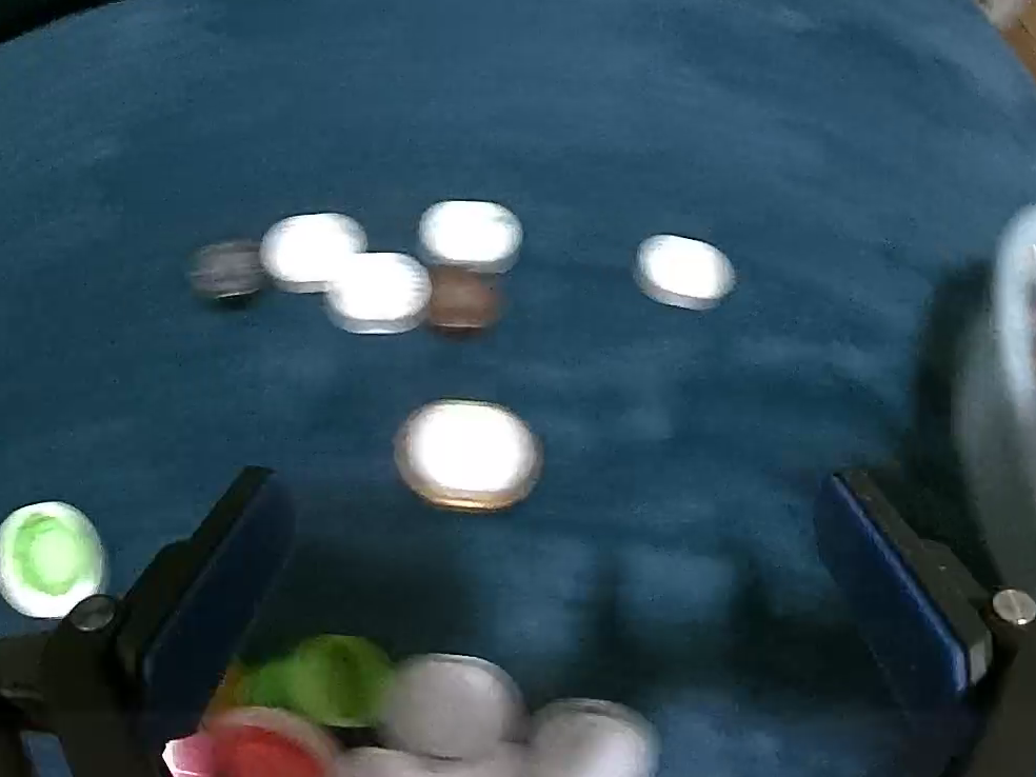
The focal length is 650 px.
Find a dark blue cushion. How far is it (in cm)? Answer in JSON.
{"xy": [563, 65], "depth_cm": 33.5}
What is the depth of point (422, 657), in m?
0.184
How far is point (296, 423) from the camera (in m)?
0.213
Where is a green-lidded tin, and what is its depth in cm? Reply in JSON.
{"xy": [46, 559], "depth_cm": 15.4}
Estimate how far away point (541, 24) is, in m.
0.348
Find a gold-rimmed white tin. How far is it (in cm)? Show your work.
Location: (465, 454)
Edge pixels: (468, 400), (468, 511)
Apparent span = 511 - 400 = 111 px
Actual span: about 3.8 cm
Depth = focal length * actual span / apparent span = 650 * 3.8 / 111 = 22.3 cm
